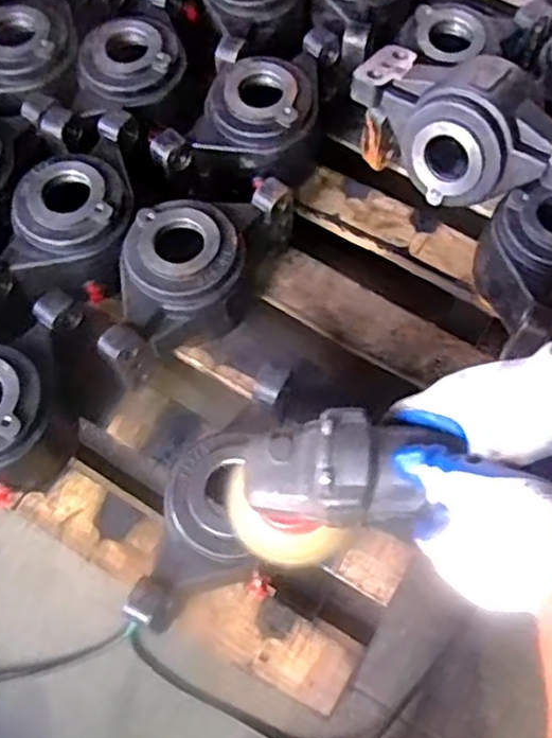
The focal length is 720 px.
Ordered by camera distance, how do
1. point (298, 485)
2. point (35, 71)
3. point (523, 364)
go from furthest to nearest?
point (35, 71), point (298, 485), point (523, 364)

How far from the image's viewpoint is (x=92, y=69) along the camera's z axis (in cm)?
74.8

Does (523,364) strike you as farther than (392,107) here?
No

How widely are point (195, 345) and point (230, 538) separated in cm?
23.2

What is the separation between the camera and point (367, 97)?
699 millimetres

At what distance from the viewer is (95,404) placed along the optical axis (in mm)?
696

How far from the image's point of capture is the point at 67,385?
2.249 ft

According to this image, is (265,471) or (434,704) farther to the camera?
(434,704)

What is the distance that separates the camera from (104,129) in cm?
72.3

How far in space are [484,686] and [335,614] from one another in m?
0.156

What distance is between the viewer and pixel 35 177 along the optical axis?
0.683m

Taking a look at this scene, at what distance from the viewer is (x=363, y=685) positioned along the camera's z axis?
26.77 inches

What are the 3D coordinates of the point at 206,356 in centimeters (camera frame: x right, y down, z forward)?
(-6.8, -1.2, 71.3)

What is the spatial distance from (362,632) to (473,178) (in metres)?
0.447

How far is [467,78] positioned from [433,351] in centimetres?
24.9

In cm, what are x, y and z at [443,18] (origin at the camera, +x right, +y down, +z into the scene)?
(17.3, -36.0, 75.5)

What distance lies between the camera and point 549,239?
25.19 inches

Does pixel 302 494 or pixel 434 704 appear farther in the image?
pixel 434 704

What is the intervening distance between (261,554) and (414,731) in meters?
0.290

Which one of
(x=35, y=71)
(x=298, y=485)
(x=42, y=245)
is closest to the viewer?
(x=298, y=485)

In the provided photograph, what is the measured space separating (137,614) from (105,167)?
0.405 meters

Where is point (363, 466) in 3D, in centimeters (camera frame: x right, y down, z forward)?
(5.3, 5.9, 43.2)

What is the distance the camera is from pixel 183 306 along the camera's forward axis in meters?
0.642
